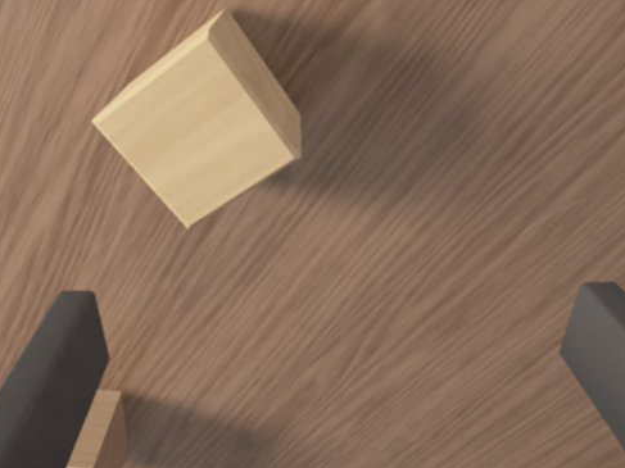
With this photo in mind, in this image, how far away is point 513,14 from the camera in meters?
0.150

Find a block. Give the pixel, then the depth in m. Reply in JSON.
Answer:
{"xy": [204, 122], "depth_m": 0.125}

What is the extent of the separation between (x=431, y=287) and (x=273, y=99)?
0.094 meters

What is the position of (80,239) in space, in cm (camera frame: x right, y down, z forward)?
(-8.1, 0.2, 18.1)

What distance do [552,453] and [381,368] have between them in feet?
0.307

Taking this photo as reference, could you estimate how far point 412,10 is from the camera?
14.8cm

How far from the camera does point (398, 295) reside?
0.645 ft

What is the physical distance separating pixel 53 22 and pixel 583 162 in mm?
162

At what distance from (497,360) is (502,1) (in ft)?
0.431

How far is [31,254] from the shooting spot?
184 millimetres

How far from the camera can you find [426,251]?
0.615 feet

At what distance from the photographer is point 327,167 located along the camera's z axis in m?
0.170

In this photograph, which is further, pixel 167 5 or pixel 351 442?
pixel 351 442

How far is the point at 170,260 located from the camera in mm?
187

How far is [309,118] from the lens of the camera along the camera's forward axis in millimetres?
162

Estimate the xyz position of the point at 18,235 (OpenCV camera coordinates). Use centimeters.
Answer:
(-10.2, 0.0, 18.0)
